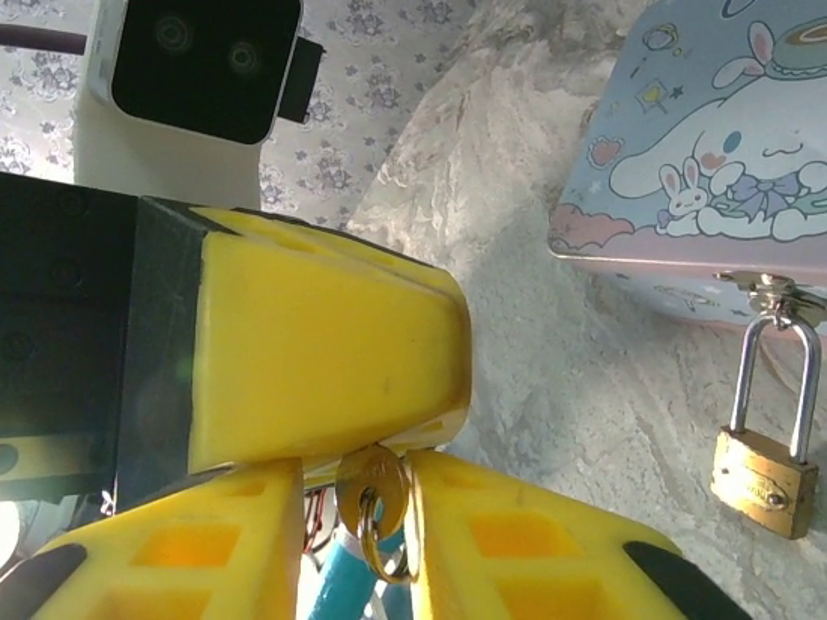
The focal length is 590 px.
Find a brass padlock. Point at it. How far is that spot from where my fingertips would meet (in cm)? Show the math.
Where the fingertips would meet: at (355, 481), depth ≈ 9.4 cm
Brass padlock: at (764, 477), depth ≈ 19.5 cm
Ahead = object depth - fingertip depth = 19.5 - 9.4 = 10.1 cm
Right of the fingertips ≈ 13.8 cm
Down from the fingertips ≈ 3.8 cm
Distance = √(ahead² + right² + down²) = √(10.1² + 13.8² + 3.8²) = 17.5 cm
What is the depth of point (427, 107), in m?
0.637
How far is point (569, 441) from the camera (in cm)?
29.0
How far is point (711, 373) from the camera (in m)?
0.244
